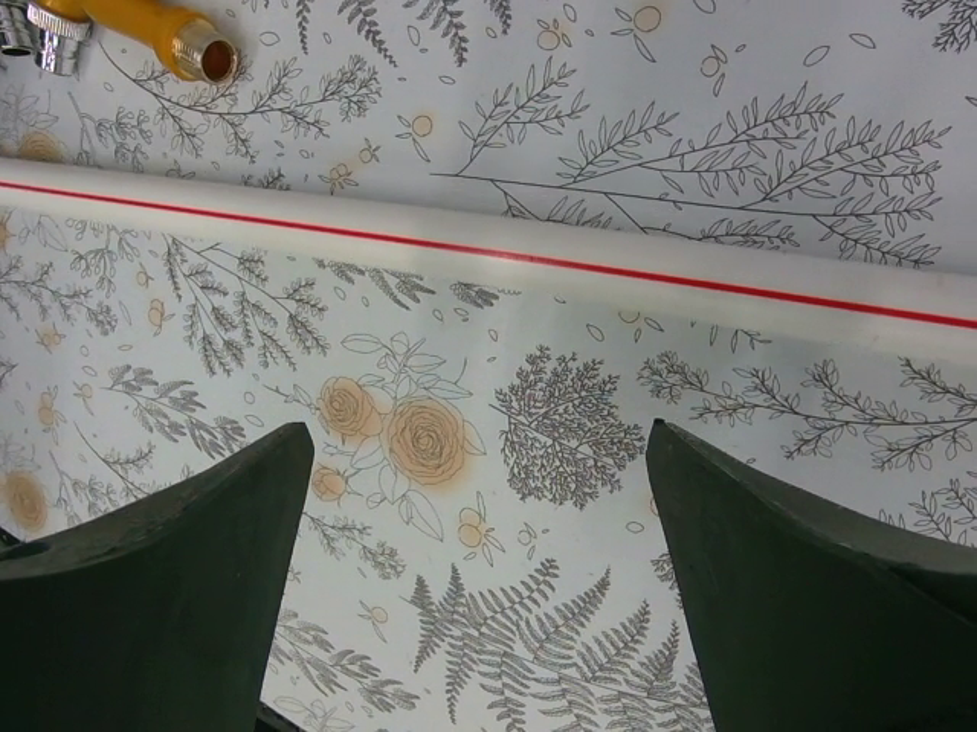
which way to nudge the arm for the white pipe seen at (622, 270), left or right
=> Right.
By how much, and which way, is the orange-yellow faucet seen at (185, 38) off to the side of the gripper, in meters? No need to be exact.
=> 0.12m to the left.
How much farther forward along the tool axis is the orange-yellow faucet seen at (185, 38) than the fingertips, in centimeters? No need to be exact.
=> 17cm.
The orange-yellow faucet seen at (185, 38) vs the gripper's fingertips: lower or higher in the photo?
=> Higher.
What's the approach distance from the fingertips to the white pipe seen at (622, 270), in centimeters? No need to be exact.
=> 7cm.
